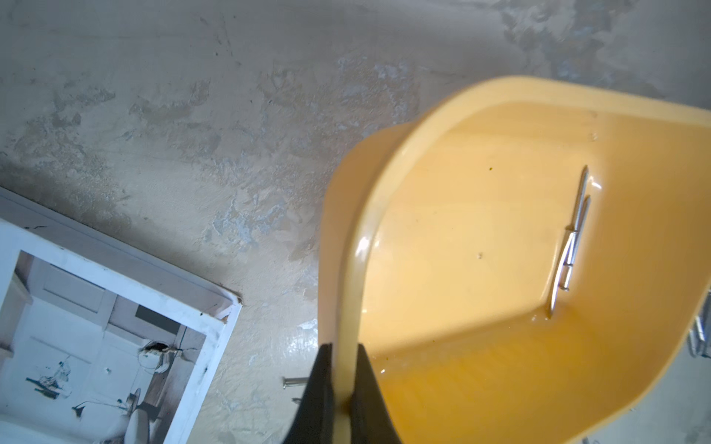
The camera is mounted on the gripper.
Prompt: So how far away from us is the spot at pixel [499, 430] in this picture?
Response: 14.3 centimeters.

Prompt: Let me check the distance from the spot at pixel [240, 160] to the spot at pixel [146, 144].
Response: 8.0 centimeters.

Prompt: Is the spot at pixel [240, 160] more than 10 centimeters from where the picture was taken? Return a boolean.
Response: True

